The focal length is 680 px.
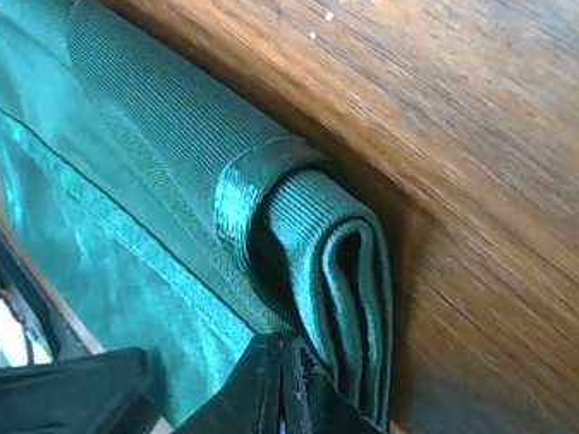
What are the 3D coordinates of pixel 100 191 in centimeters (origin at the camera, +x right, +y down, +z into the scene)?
(-5.5, -0.7, 19.7)

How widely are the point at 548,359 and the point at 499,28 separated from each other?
0.149ft

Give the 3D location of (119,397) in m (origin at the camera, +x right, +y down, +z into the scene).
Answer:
(-0.058, 0.062, 0.228)

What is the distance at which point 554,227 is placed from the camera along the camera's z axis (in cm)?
8.1

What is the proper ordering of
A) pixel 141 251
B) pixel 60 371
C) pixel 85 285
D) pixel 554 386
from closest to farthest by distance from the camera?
1. pixel 554 386
2. pixel 141 251
3. pixel 60 371
4. pixel 85 285

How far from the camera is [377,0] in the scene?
88mm

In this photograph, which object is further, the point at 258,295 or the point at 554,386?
the point at 258,295

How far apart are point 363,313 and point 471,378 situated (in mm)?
20

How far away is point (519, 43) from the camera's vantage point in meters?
0.074

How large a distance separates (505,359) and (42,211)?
0.724ft

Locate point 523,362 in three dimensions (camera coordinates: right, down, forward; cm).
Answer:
(3.4, 2.1, 9.6)

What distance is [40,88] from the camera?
0.197m

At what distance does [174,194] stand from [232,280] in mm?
22

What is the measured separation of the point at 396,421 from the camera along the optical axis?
0.446 ft

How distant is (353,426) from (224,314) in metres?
0.077

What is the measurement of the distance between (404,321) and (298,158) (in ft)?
0.112

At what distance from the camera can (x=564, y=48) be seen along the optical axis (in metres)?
0.070

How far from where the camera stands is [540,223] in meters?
0.082

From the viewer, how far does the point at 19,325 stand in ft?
1.768

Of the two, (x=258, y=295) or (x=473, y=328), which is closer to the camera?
(x=473, y=328)

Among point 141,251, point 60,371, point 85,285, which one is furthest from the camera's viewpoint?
point 85,285

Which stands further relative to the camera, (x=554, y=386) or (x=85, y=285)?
(x=85, y=285)

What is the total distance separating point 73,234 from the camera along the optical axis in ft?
0.826
